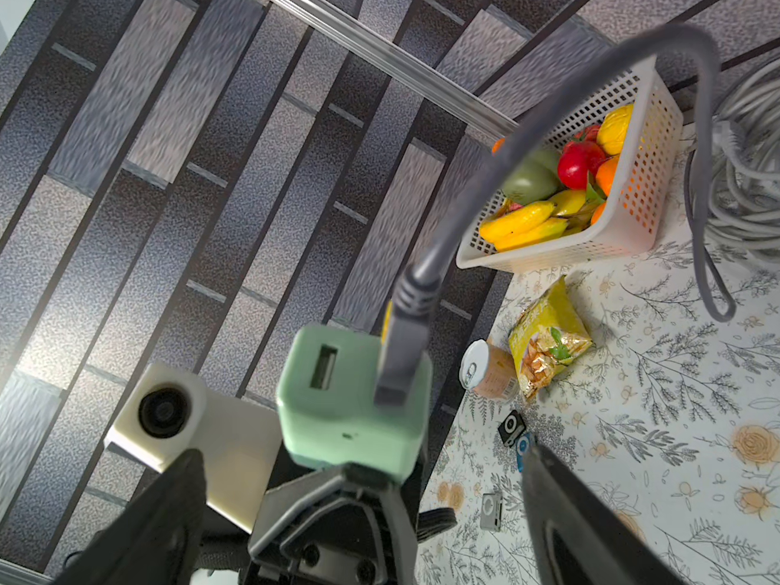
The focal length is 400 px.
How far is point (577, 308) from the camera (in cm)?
55.4
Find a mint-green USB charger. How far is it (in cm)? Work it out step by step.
Location: (336, 428)
Endpoints: (277, 390), (427, 415)
Size in the image = sqrt((427 - 277)^2 + (415 - 390)^2) = 152 px
Physical size ≈ 4.0 cm
Depth = focal length * physical size / size in the image = 400 * 4.0 / 152 = 10.5 cm
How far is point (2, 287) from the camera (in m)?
0.642
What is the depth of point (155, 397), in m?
0.177
